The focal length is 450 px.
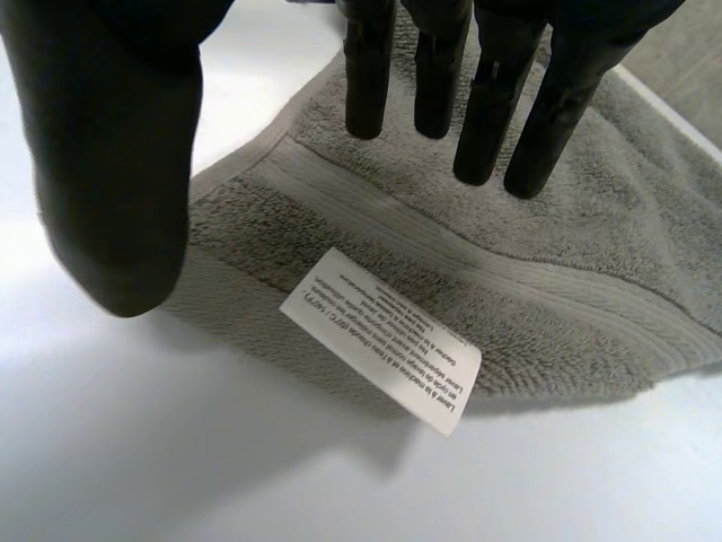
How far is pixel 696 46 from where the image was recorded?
0.62 metres

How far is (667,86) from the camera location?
0.65 m

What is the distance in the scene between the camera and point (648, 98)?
63.1 cm

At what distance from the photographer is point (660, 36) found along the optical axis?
646 millimetres

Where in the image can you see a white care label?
(381, 339)

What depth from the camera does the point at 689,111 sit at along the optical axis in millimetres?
636
